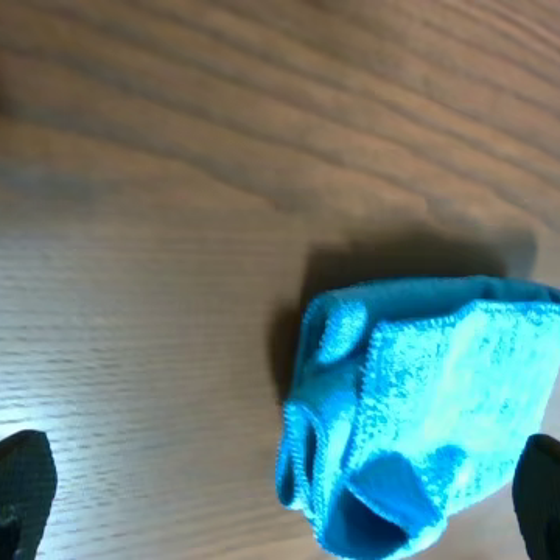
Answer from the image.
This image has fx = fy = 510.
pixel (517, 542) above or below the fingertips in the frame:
below
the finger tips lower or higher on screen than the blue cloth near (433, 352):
lower
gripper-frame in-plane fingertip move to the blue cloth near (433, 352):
right by 6.2 centimeters, down by 4.1 centimeters
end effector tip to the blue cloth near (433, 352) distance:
12.2 centimeters
